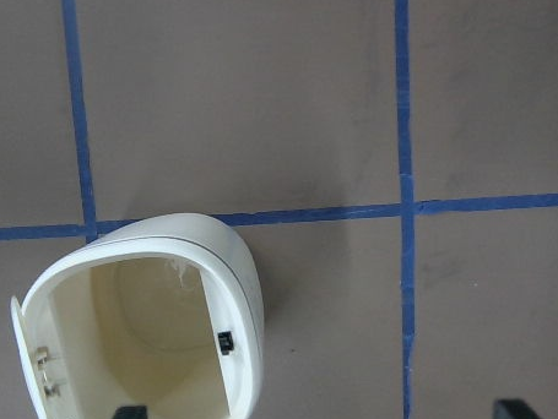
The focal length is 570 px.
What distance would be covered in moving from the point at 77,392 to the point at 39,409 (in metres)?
0.026

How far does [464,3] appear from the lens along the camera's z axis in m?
0.400

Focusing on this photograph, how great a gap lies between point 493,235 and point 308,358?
0.170 metres

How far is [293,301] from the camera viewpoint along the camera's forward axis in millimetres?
438

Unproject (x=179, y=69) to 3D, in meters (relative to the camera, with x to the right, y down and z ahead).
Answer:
(-0.072, -0.102, 0.412)

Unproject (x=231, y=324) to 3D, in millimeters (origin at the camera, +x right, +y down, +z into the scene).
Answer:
(-26, 62, 305)

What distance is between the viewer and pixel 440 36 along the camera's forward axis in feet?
1.325

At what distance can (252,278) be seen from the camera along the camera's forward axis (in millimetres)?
374

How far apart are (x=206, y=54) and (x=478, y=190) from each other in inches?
8.82

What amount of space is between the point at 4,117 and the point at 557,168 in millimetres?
411

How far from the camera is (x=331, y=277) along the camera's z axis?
43.5 cm

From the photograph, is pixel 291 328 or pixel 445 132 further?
pixel 291 328

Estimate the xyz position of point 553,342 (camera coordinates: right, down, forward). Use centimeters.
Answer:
(21.3, 10.3, 43.9)

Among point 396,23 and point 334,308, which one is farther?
point 334,308

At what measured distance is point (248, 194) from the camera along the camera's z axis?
42.5cm

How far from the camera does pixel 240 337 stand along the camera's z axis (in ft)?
1.005

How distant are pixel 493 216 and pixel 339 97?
14.6 cm

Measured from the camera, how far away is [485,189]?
16.58 inches

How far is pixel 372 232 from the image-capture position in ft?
1.405
